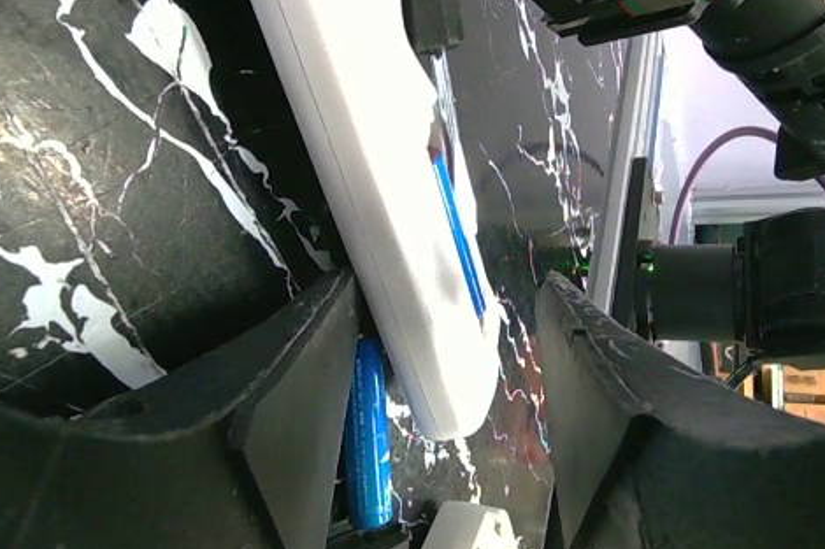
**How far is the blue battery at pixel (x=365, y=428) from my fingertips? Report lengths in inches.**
Around 1.4 inches, I'd say.

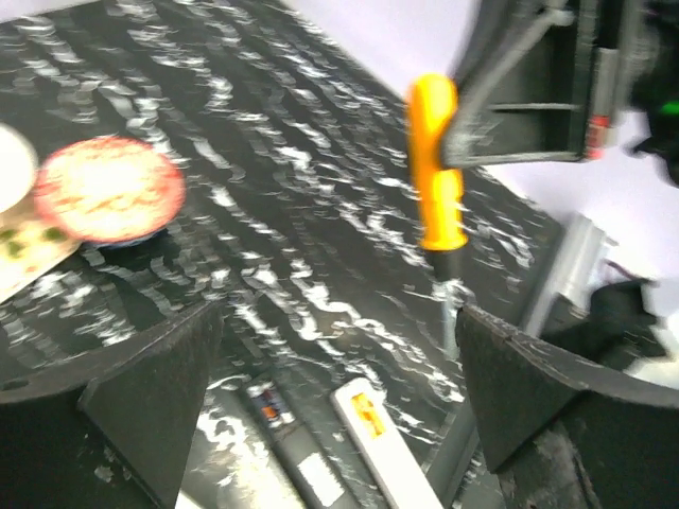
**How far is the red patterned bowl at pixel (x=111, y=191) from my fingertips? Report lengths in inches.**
Around 14.7 inches, I'd say.

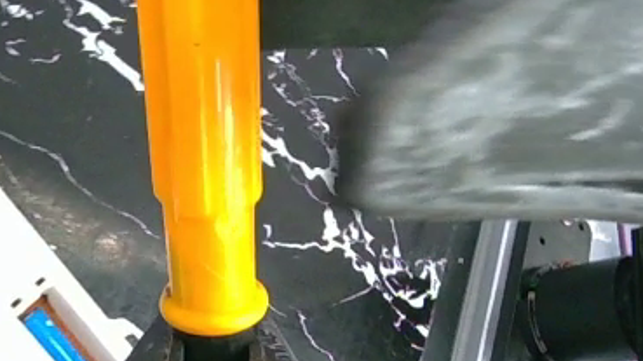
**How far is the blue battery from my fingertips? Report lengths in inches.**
Around 4.3 inches, I'd say.

